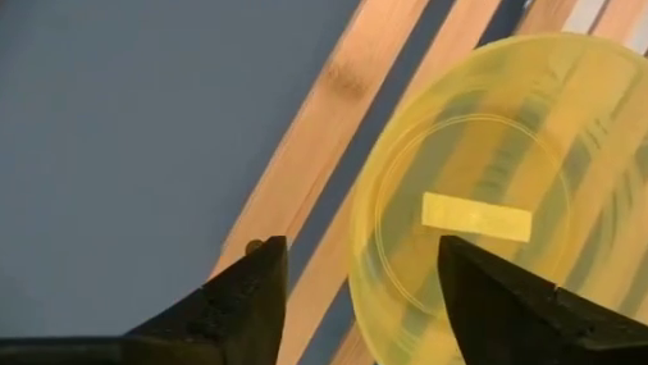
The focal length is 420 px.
Tell me how far into the scene the spot at (x=138, y=7) sits, measured from the camera. Measure in inches.

12.3

How far from the spot at (x=492, y=118) is the spot at (x=451, y=195) in inches?

1.4

Kindly provide the distance between the spot at (x=172, y=145) and the spot at (x=85, y=297). Measure in inches.

5.2

I want to know how far the spot at (x=138, y=7) is from the spot at (x=205, y=190). Measure in inches.

5.8

Quick one: depth of the spot at (x=492, y=118) in inches?

6.8

Say the depth of the spot at (x=265, y=55). Measure in inches.

12.8

what is distance of the spot at (x=85, y=297) to the camera
Measure in inches.

12.3

